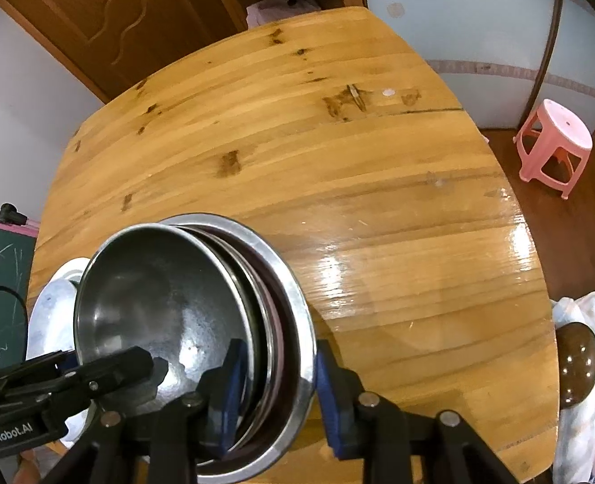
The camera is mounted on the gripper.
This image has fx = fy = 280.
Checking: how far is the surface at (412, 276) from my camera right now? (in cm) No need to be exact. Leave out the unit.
17
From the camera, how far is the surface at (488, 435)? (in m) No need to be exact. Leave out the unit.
0.11
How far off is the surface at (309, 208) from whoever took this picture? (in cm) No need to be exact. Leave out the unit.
21
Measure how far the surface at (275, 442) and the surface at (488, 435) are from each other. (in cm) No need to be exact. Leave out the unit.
15
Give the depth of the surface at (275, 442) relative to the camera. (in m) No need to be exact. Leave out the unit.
0.10
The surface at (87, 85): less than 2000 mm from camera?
yep
